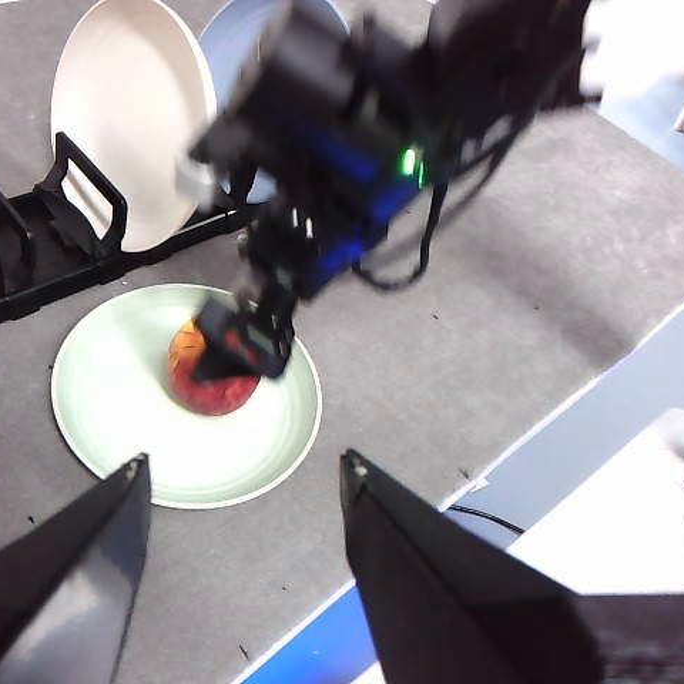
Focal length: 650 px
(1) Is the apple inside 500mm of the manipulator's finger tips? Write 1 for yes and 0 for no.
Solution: 1
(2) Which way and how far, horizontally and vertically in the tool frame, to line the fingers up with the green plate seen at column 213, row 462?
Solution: left by 25mm, down by 176mm
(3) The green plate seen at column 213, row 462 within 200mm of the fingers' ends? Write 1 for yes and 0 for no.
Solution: 0
